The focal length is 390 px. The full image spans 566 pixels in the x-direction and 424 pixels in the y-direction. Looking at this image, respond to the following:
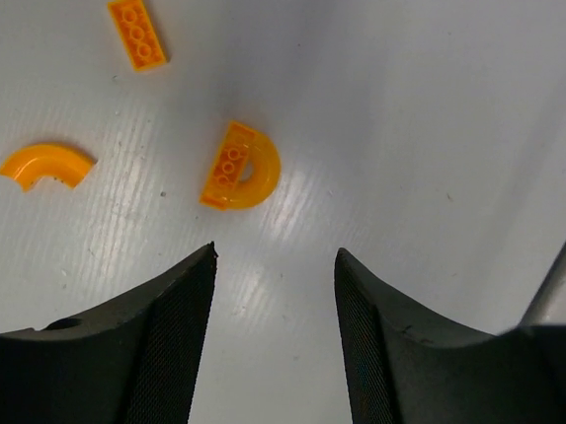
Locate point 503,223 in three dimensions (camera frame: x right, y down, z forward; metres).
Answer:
(0.154, 0.008, 0.266)

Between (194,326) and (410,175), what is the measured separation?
0.566 feet

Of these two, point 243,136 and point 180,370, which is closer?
point 180,370

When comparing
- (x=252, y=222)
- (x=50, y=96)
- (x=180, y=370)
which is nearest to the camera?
(x=180, y=370)

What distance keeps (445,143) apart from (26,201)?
9.57 inches

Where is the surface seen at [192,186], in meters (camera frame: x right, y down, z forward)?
(-0.051, -0.014, 0.218)

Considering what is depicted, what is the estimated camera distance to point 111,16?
186 mm

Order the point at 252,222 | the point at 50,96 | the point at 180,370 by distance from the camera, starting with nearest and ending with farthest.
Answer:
the point at 180,370 → the point at 50,96 → the point at 252,222

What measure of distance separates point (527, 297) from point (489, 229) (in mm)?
74

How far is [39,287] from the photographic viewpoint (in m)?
0.218

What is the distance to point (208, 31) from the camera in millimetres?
196

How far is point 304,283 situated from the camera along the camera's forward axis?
25.0 cm

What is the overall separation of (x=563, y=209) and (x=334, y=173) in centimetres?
17.7

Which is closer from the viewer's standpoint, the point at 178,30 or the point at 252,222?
the point at 178,30

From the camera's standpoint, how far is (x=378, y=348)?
0.075 metres

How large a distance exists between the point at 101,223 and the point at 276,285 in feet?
0.358

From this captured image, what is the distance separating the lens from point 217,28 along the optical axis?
196mm

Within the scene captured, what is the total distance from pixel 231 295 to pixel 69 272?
0.093 meters

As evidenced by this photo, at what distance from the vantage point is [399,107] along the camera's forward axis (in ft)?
0.744

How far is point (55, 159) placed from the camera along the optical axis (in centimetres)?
19.5

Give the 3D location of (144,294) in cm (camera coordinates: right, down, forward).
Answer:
(-3.4, 2.1, 9.7)

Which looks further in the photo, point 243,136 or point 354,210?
point 354,210

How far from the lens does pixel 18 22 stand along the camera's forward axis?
0.180 m
